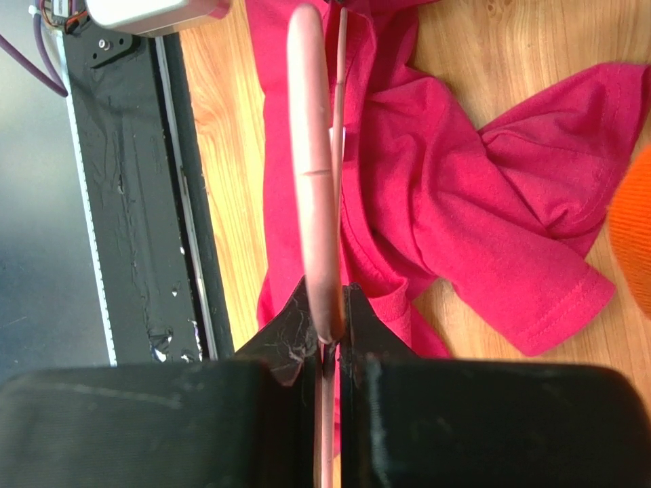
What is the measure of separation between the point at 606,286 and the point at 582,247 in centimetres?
3.1

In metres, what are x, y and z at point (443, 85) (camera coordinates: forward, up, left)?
(0.291, 0.107, -0.080)

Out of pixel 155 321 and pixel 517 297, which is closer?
pixel 517 297

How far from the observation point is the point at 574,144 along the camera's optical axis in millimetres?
255

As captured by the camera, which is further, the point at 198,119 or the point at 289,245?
the point at 198,119

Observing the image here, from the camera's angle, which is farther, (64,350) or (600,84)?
(64,350)

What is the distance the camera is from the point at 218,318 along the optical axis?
424 millimetres

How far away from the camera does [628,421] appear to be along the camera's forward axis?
31 millimetres

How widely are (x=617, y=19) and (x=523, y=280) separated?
172 millimetres

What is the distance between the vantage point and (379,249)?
0.929 feet

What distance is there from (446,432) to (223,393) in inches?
0.66

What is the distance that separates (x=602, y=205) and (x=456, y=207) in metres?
0.09

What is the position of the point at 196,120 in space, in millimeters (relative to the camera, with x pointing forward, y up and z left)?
(411, 116, 120)

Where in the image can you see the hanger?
(312,153)

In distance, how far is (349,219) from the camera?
29.2 centimetres

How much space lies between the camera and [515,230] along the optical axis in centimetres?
25.8

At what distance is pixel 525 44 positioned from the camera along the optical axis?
28.4cm

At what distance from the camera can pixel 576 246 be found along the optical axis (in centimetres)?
27.0
